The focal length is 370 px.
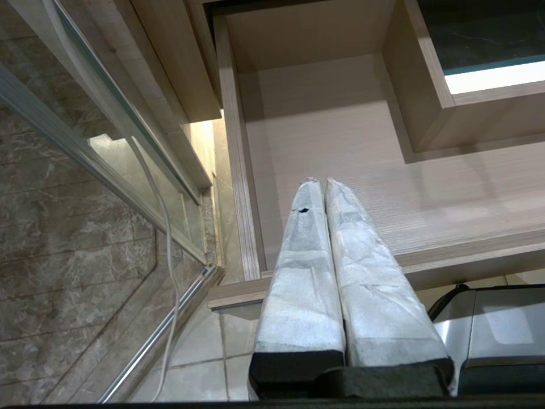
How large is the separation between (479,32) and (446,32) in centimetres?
6.1

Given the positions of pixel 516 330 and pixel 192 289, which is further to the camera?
pixel 192 289

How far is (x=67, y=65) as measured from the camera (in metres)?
0.318

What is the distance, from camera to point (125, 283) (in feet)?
2.457

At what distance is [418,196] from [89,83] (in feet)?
1.460

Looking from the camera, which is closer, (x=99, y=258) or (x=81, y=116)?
(x=81, y=116)

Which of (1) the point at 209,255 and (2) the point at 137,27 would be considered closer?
(2) the point at 137,27

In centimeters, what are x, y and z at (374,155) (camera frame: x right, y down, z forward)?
(15.9, -7.7, 56.5)

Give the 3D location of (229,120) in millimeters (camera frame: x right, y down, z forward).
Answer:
(-55, -108, 469)

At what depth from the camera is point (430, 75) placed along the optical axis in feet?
1.520

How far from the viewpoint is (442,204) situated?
53.1 cm

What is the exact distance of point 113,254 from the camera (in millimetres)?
775

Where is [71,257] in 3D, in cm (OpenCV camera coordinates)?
(-42.1, 11.1, 77.5)

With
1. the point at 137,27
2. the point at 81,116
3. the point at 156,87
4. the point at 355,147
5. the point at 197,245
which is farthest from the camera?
the point at 197,245

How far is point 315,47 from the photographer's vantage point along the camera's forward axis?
1.927 ft

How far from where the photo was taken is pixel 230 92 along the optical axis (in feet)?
1.589

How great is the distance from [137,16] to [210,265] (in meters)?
0.452

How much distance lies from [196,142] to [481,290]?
1.755 ft

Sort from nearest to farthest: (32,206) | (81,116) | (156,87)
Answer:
(81,116) < (156,87) < (32,206)

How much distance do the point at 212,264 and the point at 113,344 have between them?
0.238 meters

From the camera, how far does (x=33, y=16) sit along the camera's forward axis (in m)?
0.293

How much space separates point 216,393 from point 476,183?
57.1 cm

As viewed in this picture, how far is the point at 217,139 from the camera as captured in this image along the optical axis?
2.953ft
